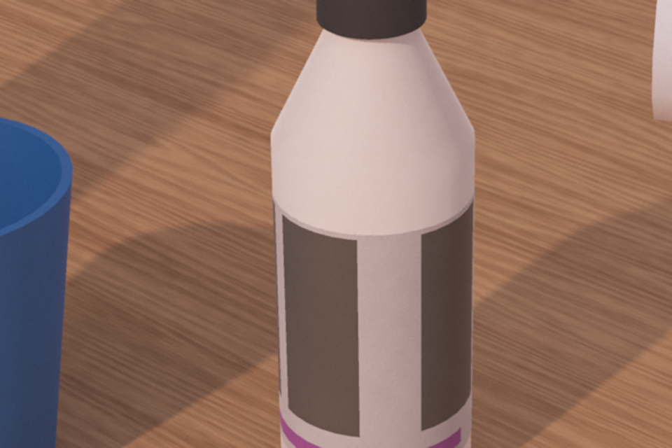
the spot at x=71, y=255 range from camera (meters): 0.82
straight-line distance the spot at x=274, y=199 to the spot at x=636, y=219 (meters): 0.22
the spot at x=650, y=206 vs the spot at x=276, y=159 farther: spot at x=650, y=206
